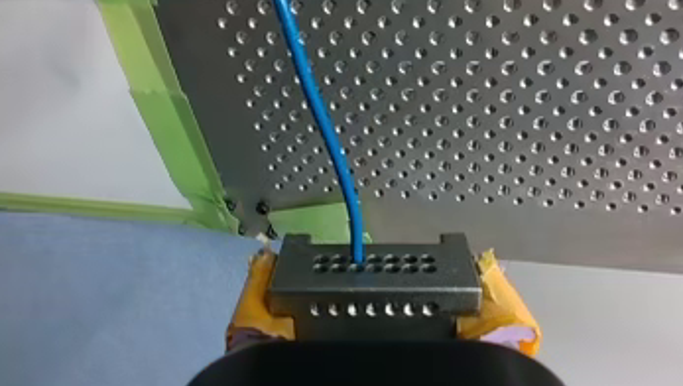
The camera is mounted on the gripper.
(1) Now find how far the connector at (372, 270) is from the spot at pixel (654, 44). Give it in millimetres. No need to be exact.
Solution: 263 mm or so.
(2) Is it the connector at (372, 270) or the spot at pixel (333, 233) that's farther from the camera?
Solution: The spot at pixel (333, 233) is more distant.
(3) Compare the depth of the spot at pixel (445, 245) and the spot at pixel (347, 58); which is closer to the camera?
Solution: The spot at pixel (445, 245), it seems.
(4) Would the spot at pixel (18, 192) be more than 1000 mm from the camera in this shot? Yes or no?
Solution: No.
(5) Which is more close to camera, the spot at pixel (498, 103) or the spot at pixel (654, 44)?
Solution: The spot at pixel (654, 44) is closest.
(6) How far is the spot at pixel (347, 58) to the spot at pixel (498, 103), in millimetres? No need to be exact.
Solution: roughly 97 mm
